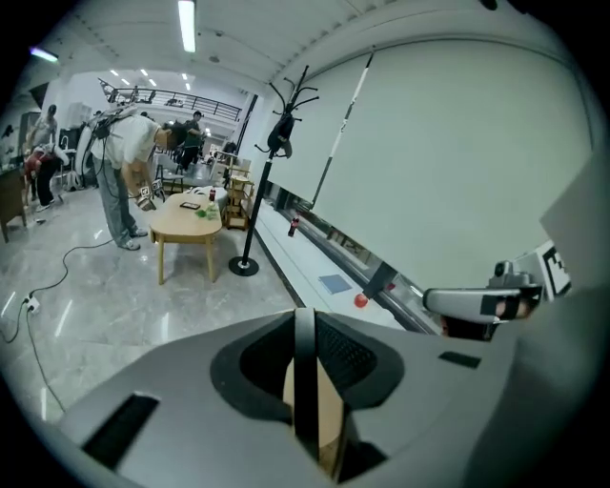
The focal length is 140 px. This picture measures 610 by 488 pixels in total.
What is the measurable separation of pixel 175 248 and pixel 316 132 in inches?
74.24

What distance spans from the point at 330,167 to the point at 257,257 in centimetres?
120.0

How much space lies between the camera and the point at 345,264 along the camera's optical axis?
3.814 ft

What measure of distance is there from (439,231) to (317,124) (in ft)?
5.05

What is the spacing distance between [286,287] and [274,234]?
22.35 inches

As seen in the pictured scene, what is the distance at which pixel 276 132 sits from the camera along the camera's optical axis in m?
0.82

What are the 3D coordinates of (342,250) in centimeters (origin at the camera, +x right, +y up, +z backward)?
(34.7, -5.5, -131.4)

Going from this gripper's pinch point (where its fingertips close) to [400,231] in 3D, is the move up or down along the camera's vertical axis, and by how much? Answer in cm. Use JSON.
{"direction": "up", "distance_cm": 12.8}

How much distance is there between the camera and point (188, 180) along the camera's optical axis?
2.28m

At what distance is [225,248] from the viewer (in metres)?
1.50

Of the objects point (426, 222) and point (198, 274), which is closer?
point (426, 222)

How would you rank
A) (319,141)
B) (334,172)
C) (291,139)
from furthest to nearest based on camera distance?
(291,139) → (319,141) → (334,172)

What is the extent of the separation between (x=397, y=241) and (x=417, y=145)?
593mm

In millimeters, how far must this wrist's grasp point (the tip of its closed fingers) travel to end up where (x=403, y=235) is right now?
823

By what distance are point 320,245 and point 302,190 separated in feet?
2.02

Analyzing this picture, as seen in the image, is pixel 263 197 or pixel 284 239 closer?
pixel 284 239

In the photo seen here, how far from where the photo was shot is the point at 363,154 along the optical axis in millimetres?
910

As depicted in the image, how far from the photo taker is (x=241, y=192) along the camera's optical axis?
2225 millimetres

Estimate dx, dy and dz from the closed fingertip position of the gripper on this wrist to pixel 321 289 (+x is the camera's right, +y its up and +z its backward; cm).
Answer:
(9.9, -24.3, -81.0)

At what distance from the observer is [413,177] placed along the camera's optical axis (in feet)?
2.18

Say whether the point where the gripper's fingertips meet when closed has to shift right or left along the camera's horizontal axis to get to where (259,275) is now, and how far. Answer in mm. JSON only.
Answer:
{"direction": "left", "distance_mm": 445}

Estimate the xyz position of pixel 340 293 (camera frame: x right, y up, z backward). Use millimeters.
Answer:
(227, -315, -886)

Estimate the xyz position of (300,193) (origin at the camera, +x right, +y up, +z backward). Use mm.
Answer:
(-49, 538, -1489)

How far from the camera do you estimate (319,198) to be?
1.26 meters

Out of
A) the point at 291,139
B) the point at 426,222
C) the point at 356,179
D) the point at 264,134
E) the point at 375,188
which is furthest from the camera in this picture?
the point at 264,134

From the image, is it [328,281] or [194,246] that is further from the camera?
[194,246]

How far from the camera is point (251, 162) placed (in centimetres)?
267.1
